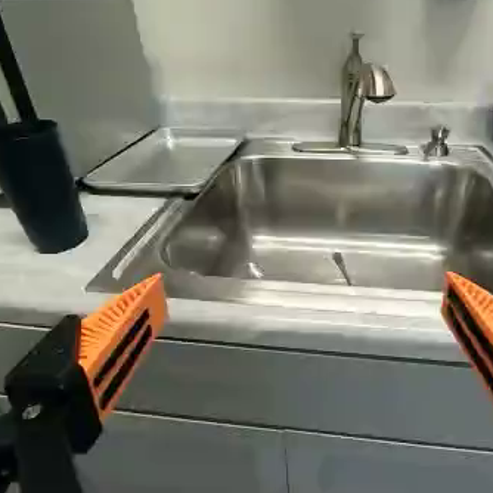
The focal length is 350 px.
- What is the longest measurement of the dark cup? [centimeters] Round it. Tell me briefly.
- Probably 17 cm.
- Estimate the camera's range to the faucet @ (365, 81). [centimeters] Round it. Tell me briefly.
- 58 cm from the camera.
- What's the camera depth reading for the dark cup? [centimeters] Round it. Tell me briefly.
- Depth: 40 cm.
